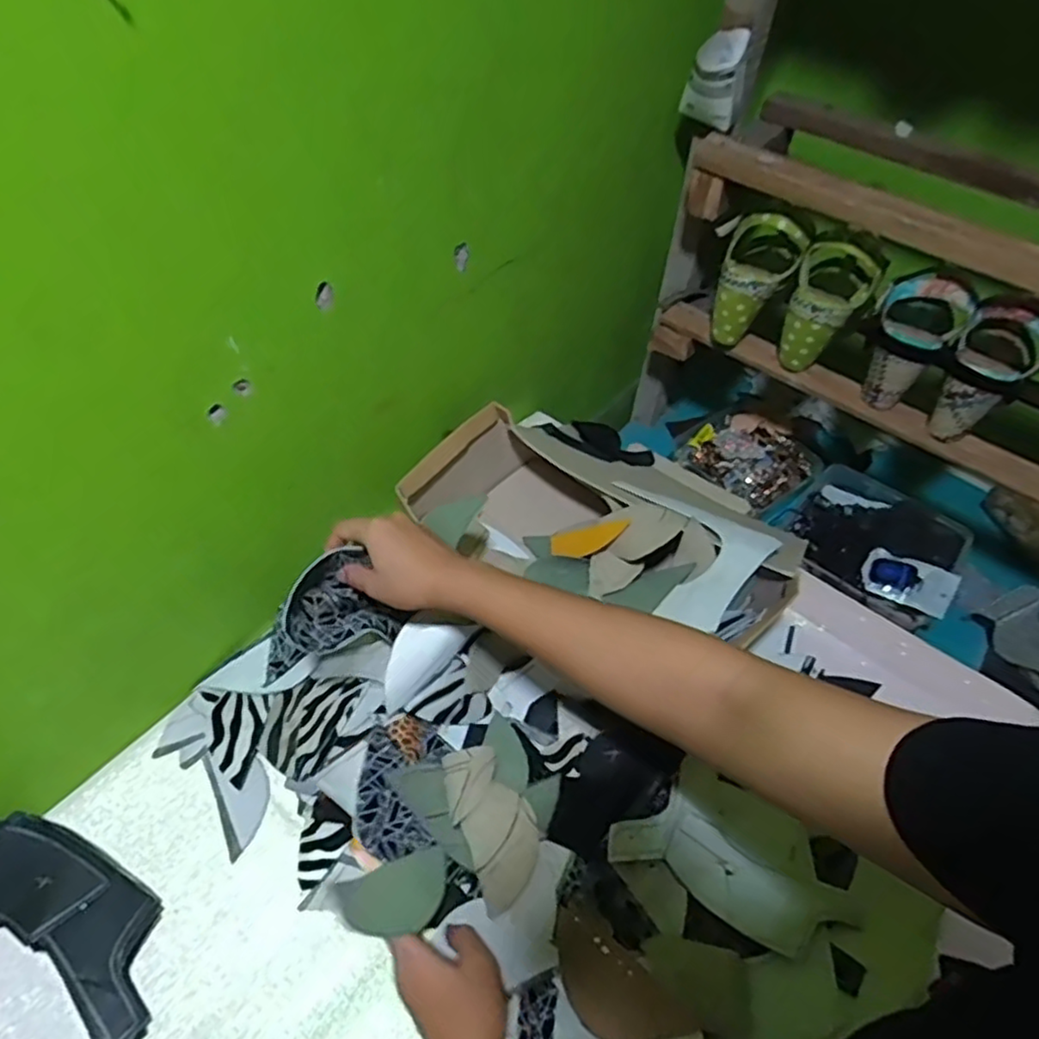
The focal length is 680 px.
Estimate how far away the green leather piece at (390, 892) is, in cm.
48.8
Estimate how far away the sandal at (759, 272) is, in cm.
75.6
